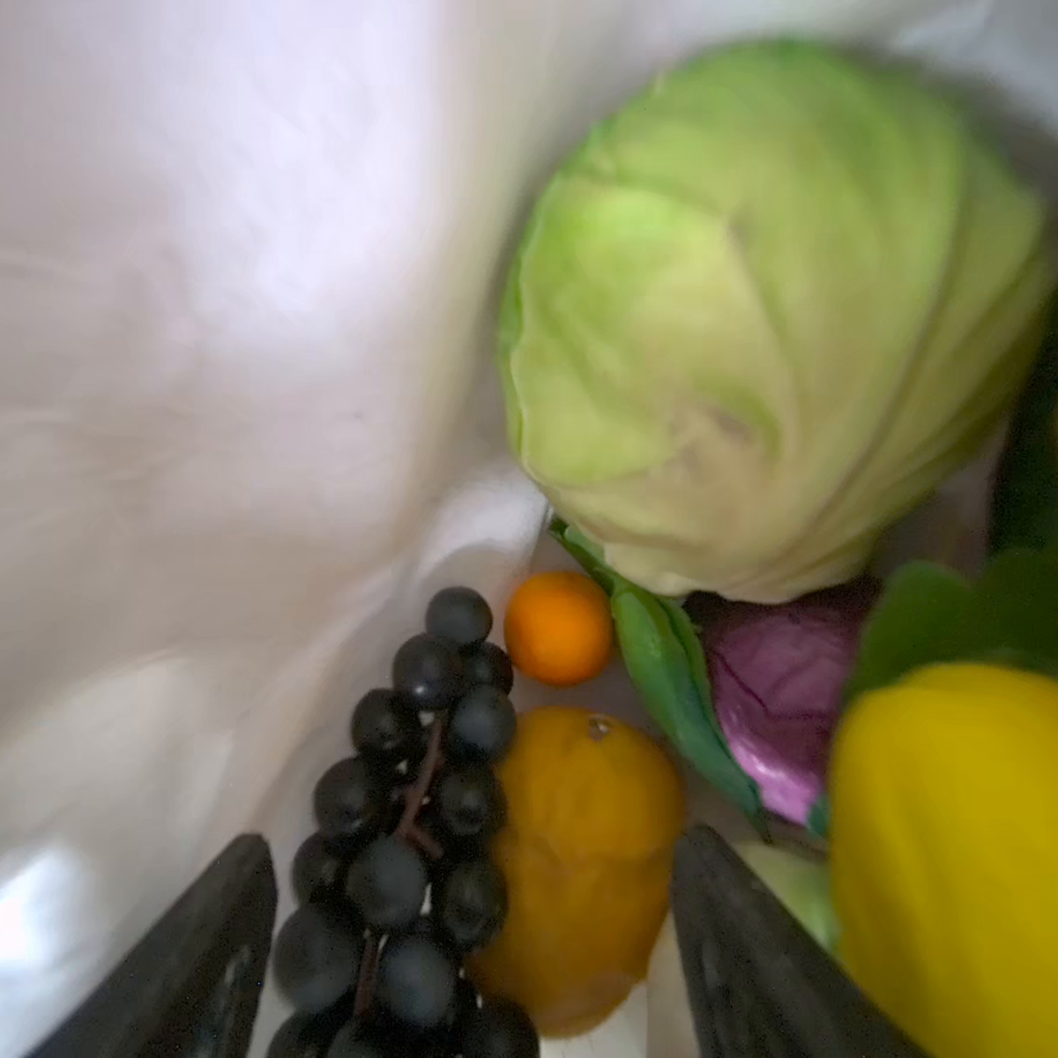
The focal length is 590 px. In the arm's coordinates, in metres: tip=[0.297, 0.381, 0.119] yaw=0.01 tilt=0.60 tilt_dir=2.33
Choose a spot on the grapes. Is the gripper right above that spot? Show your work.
Grapes: at (409, 778)
Spot straight below the gripper: (576, 724)
Offset right in the image ≈ -0.037 m
Offset up in the image ≈ -0.012 m
Image right, in the arm's axes = (cos(yaw), sin(yaw)) = (cos(0.01), sin(0.01)) = (1.000, 0.010)
Image up, in the arm's axes = (-sin(yaw), cos(yaw)) = (-0.010, 1.000)
Move = offset right × image right + offset up × image up = -0.037 × (1.000, 0.010) + (-0.012) × (-0.010, 1.000) = (-0.037, -0.012) m
New position = tip + move = (0.297, 0.381) + (-0.037, -0.012) = (0.260, 0.369) m
Distance to move = √((-0.037)² + (-0.012)²) = 0.039 m
Lined up (within 0.02 m)? 0.039 ≥ 0.02, so no
